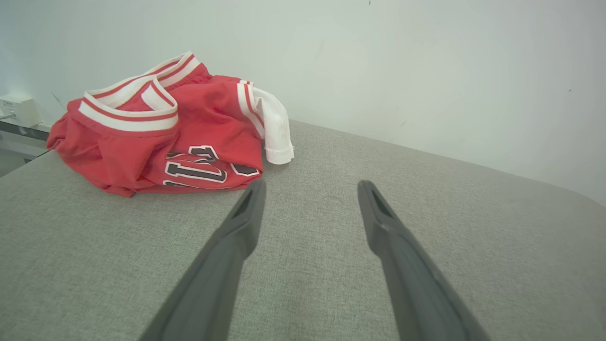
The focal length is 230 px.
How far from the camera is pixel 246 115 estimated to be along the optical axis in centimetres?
25.1

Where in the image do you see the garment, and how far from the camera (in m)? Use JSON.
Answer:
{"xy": [165, 130], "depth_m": 0.193}

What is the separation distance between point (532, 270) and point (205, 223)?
0.356 metres

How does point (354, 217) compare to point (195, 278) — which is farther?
point (354, 217)

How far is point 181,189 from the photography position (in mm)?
238

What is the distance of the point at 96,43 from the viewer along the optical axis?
22.91 inches

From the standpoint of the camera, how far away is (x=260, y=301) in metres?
0.176

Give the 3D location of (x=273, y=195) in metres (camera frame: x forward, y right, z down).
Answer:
(0.258, -0.033, 0.017)

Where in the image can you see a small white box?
[19,110]

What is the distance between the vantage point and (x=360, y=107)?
0.616 metres

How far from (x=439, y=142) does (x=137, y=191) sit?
0.707 metres

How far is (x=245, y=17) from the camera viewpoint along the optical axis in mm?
530

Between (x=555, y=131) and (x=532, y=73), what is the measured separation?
197mm

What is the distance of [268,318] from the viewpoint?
0.553ft

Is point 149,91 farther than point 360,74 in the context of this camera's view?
No

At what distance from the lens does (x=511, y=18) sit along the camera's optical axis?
478mm

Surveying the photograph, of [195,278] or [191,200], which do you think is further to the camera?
[191,200]

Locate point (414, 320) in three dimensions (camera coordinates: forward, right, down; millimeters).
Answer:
(58, 29, 37)

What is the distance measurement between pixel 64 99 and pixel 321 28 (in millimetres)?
810
